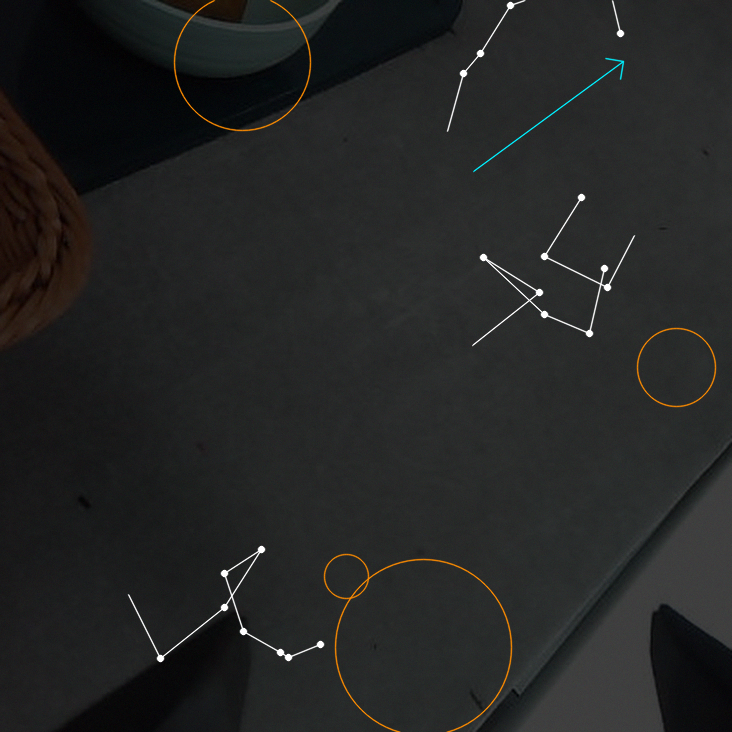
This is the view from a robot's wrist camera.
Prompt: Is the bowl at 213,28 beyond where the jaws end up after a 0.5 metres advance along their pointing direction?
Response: no

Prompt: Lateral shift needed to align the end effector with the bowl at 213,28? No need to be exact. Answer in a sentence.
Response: The horizontal offset in the image from the tool tip to the bowl at 213,28 is 0.09 metres to the left.

